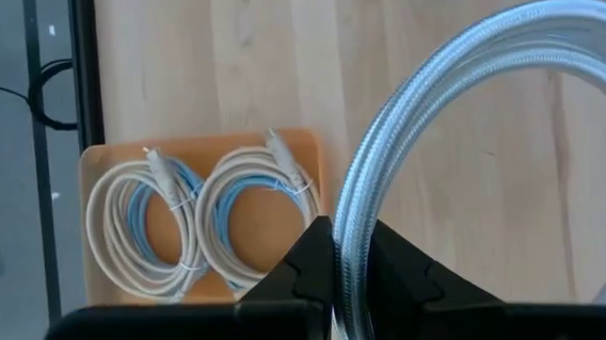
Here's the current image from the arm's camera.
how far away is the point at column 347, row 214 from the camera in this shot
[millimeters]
83

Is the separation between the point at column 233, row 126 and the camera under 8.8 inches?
nope

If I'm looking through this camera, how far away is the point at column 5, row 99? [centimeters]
161.1

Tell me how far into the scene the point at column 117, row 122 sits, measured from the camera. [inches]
16.7

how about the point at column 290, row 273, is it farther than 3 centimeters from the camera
yep

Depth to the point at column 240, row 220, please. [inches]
14.9

